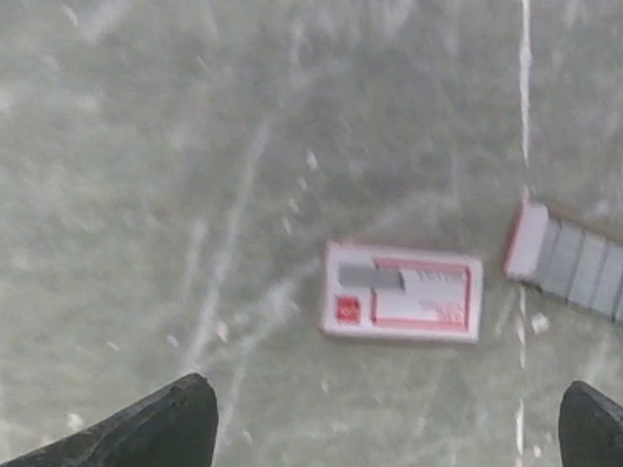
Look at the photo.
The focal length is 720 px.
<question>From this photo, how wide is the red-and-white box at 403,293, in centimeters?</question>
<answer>About 3.8 cm across.</answer>
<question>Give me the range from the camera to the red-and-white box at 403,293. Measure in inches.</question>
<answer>12.0 in or so.</answer>
